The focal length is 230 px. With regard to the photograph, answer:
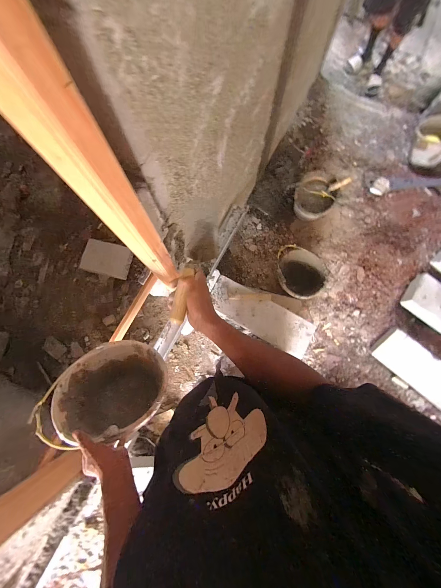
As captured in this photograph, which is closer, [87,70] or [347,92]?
[87,70]

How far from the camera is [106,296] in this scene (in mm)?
1393

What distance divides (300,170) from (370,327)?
1.101m

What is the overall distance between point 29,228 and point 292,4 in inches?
69.72

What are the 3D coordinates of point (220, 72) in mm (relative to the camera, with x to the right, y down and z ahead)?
(0, -512, 525)

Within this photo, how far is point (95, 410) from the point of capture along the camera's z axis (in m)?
0.678

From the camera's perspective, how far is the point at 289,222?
1493 millimetres

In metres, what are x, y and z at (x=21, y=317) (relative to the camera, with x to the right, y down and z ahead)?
(-1.192, 0.141, 1.360)

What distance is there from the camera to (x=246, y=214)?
4.751 ft

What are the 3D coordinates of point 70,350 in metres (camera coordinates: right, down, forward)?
(-0.856, 0.321, 1.294)

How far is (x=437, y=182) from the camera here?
1.361 metres

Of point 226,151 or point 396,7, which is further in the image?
point 396,7

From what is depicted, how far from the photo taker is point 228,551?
0.339m

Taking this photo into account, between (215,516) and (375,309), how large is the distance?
1322 millimetres

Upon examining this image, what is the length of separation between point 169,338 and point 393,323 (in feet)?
3.973

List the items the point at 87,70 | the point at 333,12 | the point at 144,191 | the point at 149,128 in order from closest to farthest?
the point at 87,70 → the point at 149,128 → the point at 144,191 → the point at 333,12

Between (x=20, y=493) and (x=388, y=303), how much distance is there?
1.749 meters

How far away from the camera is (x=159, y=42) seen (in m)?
0.342

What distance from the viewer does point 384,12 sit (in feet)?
4.693

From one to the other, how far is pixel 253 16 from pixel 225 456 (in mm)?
900

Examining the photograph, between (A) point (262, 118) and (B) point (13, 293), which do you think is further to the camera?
(B) point (13, 293)

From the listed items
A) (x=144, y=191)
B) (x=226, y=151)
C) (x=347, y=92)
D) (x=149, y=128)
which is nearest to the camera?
(x=149, y=128)

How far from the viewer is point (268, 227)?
4.868 feet
